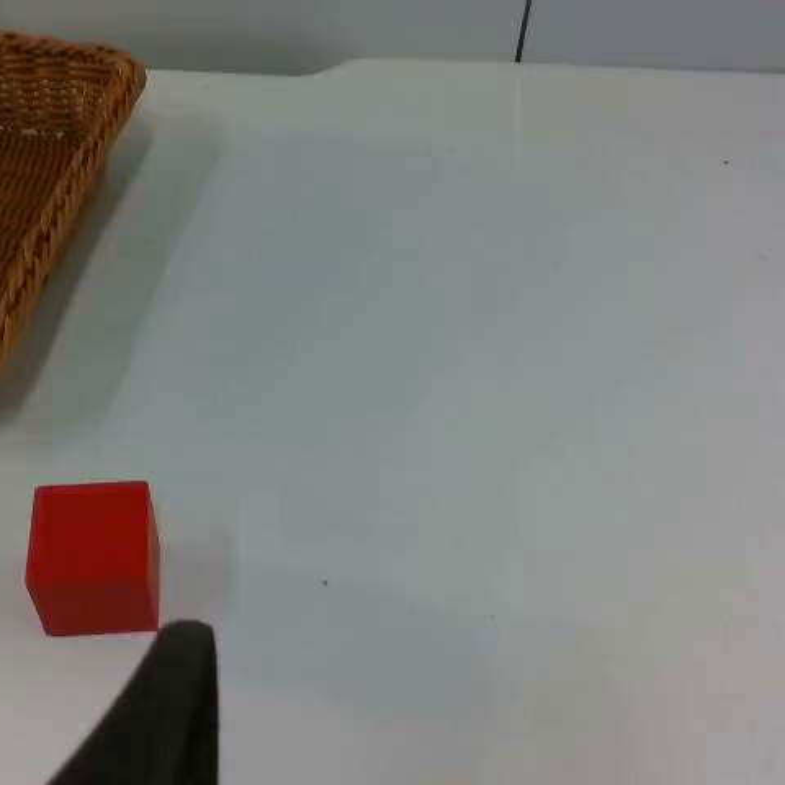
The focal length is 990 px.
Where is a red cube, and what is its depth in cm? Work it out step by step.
Location: (92, 565)
Edge pixels: (88, 485), (96, 634)
Size in the image = √((96 − 88)² + (634 − 485)²) = 149 px
Real size ≈ 6.5 cm
Depth = focal length × real size / size in the image = 990 × 6.5 / 149 = 43.2 cm
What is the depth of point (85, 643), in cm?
43.4
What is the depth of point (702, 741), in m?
0.400
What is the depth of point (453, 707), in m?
0.411
